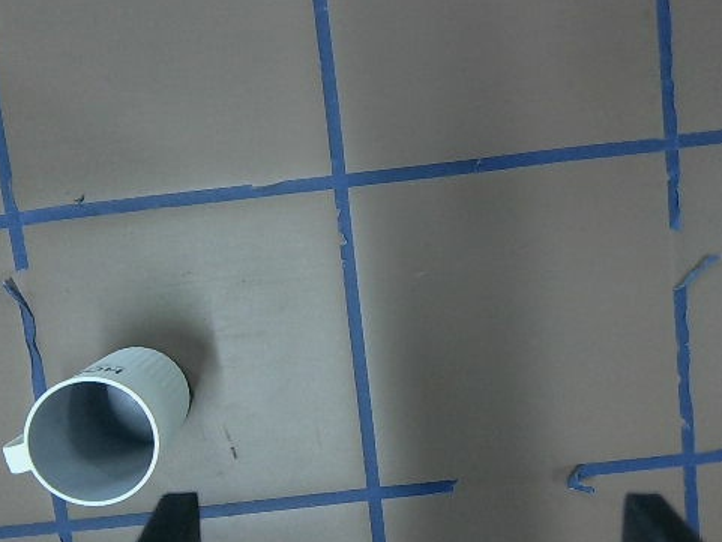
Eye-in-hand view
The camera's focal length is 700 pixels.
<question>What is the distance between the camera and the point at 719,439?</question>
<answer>about 53.3 centimeters</answer>
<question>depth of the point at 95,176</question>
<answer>about 50.2 centimeters</answer>
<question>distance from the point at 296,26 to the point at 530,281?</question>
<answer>about 25.0 centimeters</answer>
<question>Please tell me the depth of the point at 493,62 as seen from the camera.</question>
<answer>about 49.5 centimeters</answer>
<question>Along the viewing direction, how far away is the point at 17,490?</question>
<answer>about 53.3 centimeters</answer>
